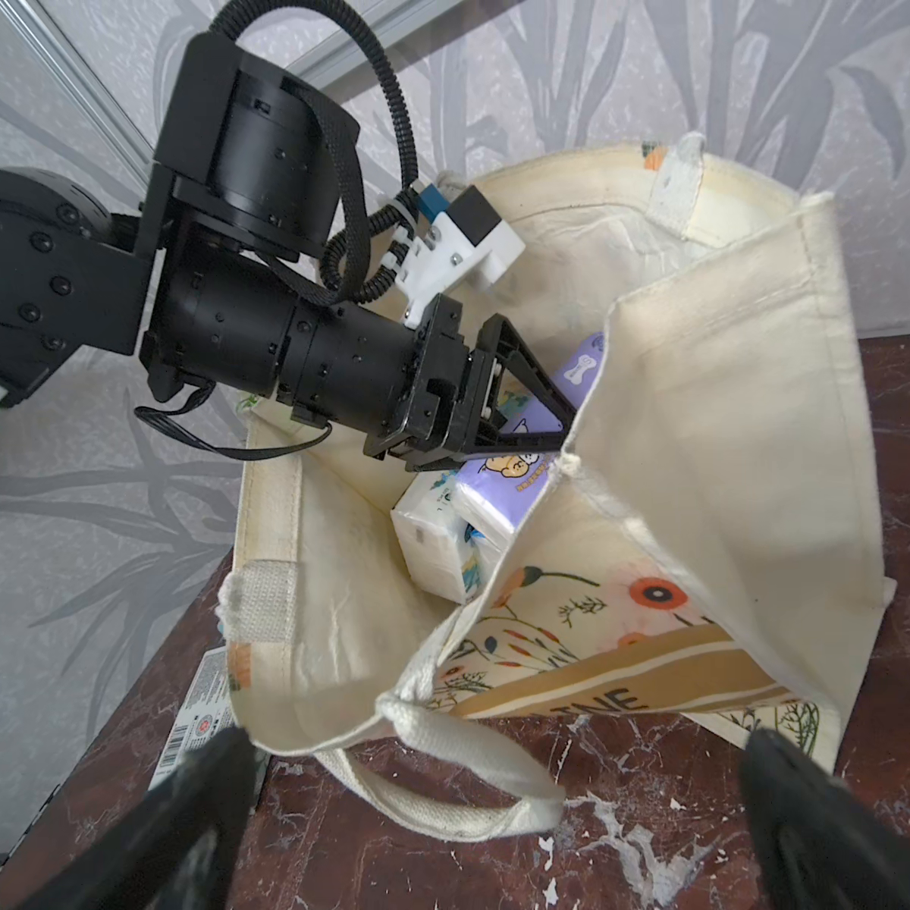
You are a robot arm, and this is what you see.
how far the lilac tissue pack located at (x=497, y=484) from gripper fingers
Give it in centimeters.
20.1 centimeters.
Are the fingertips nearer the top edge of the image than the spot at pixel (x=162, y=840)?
Yes.
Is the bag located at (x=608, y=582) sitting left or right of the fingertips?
Right.
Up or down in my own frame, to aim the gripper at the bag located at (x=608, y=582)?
Down.
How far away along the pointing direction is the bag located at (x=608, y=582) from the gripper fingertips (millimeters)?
105 millimeters.
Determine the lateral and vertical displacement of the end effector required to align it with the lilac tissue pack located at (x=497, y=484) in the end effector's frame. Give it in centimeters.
Right by 0.1 centimeters, down by 5.6 centimeters.
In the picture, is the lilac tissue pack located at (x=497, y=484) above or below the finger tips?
Above.
